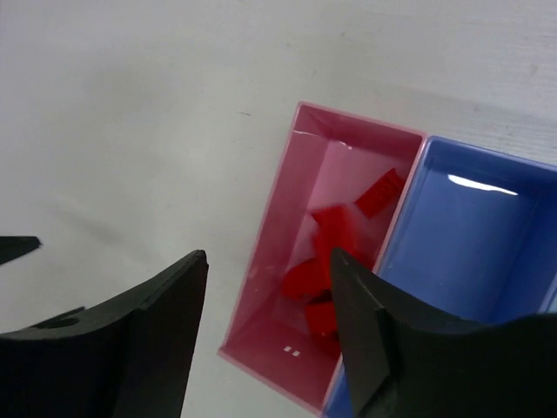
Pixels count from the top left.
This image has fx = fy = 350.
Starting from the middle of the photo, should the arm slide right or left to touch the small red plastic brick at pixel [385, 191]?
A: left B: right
B
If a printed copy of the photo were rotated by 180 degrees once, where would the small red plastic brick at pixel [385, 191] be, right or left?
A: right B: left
B
